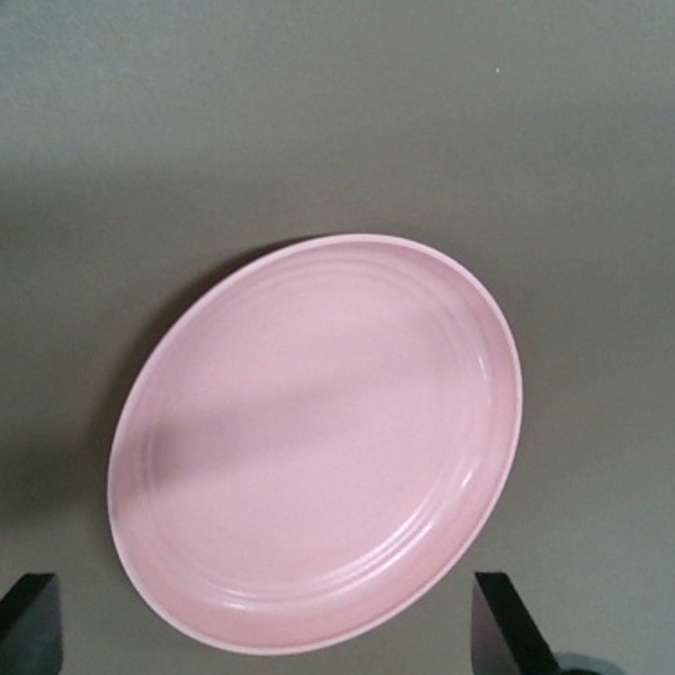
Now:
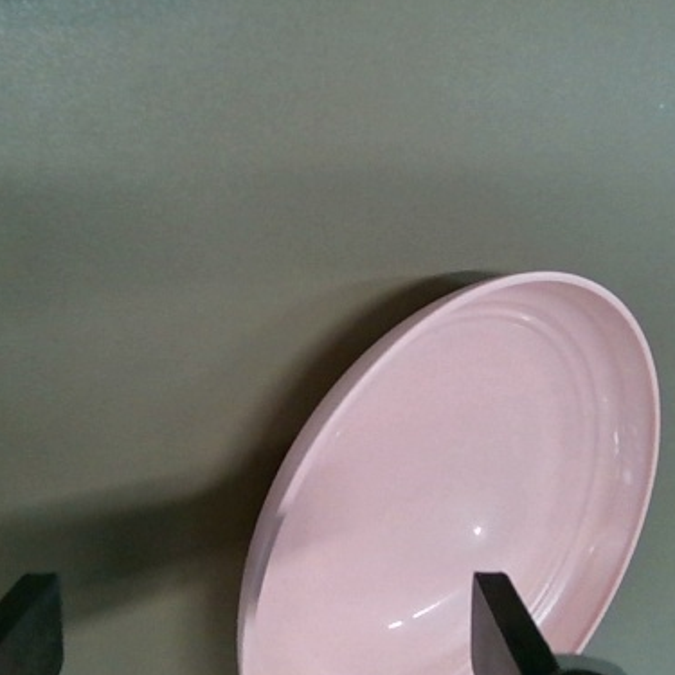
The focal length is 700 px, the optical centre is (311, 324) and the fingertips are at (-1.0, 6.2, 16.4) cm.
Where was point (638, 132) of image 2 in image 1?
[472, 96]
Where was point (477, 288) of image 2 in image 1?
[280, 253]
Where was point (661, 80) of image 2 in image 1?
[495, 46]
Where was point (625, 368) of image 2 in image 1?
[471, 301]
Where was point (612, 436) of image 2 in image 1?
[478, 362]
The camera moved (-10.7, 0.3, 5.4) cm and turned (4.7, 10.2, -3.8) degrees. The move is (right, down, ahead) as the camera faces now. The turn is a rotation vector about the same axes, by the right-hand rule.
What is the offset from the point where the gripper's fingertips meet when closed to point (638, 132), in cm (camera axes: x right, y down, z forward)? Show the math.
In image 1: (472, 96)
Lens distortion: small
Without the rotation = (472, 96) rotated by (-4.7, -10.2, 3.8) degrees = (355, 170)
Shift in x = 355 - 638 = -283 px
Pixels from centre = 355 - 311 = 44 px
Depth = (focal length * move right - pixels from centre * move ahead) / shift = (700 * (-10.7) - 44 * 5.4) / (-283) = (-7490 - 237.6) / (-283) = -7727.6 / (-283) = 27.3 cm
Right of the camera = (x - centre x) * depth / focal length = (638 - 311) * 27.3 / 700 = 12.8 cm
Down from the camera = (y - centre y) * depth / focal length = (132 - 324) * 27.3 / 700 = -7.5 cm
From the fingertips = (right, down, depth) - fingertips = (12.8, -7.5, 27.3) - (-1.0, 6.2, 16.4) = (13.8, -13.7, 10.9) cm
Between the fingers? no
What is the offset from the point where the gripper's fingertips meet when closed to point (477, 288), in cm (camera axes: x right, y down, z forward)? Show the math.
In image 1: (280, 253)
Lens distortion: small
Without the rotation = (280, 253) rotated by (-4.7, -10.2, 3.8) degrees = (156, 304)
Shift in x = 156 - 477 = -321 px
Pixels from centre = 156 - 311 = -155 px
Depth = (focal length * move right - pixels from centre * move ahead) / shift = (700 * (-10.7) - (-155) * 5.4) / (-321) = (-7490 - (-837)) / (-321) = -6653 / (-321) = 20.7 cm
Right of the camera = (x - centre x) * depth / focal length = (477 - 311) * 20.7 / 700 = 4.9 cm
Down from the camera = (y - centre y) * depth / focal length = (288 - 324) * 20.7 / 700 = -1.1 cm
From the fingertips = (right, down, depth) - fingertips = (4.9, -1.1, 20.7) - (-1.0, 6.2, 16.4) = (5.9, -7.3, 4.3) cm
Between the fingers? no
